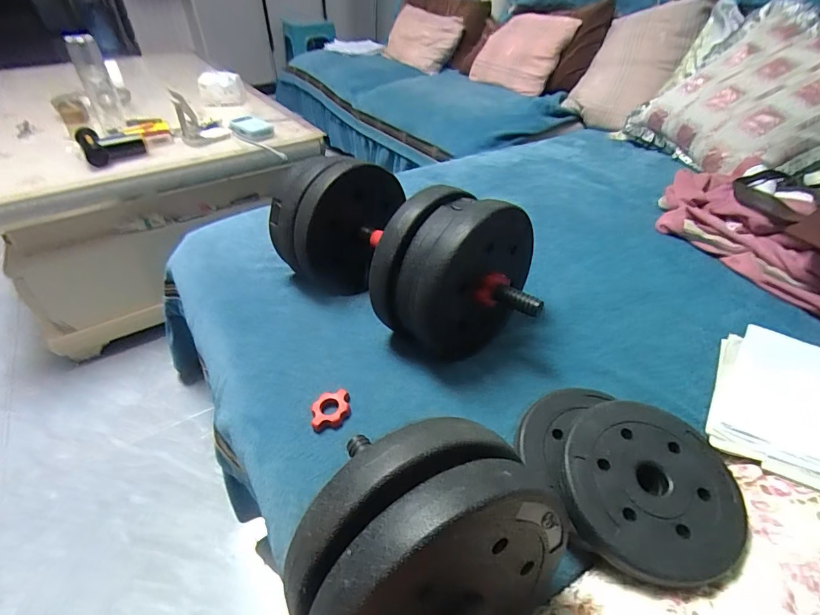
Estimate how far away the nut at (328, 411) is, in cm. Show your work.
Edges: (334, 391), (334, 429)
Physical size ≈ 4.6 cm
Apparent size = 429 - 391 = 38 px
Focal length ≈ 440 px
Depth = focal length · physical size / apparent size = 440 · 4.6 / 38 = 53.3 cm
